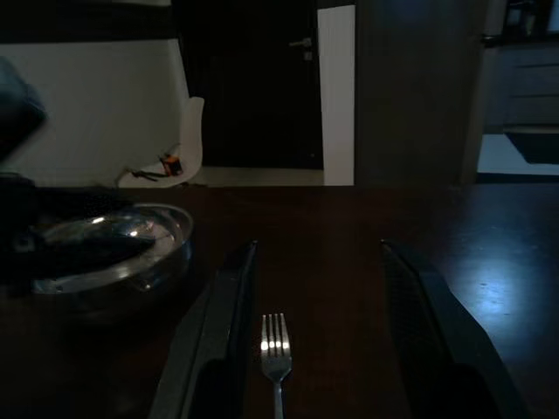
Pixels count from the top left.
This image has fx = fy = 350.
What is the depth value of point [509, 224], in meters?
About 0.386m from the camera.

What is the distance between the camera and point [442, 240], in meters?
About 0.370m from the camera.

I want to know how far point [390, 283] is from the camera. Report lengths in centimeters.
I'd say 9.9cm.

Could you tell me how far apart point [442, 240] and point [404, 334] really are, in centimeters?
About 32.0cm, straight-line.

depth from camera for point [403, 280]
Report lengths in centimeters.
Around 8.8cm.

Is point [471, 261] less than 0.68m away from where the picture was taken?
yes

